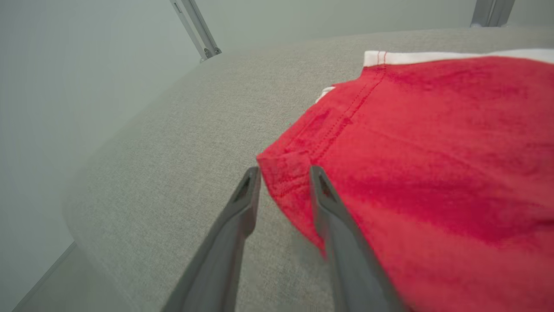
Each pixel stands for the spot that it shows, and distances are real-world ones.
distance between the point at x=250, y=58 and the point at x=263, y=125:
23.8 centimetres
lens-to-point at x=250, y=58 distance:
42.7 centimetres
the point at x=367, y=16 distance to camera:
62.1 centimetres
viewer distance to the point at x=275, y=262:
15.5 centimetres
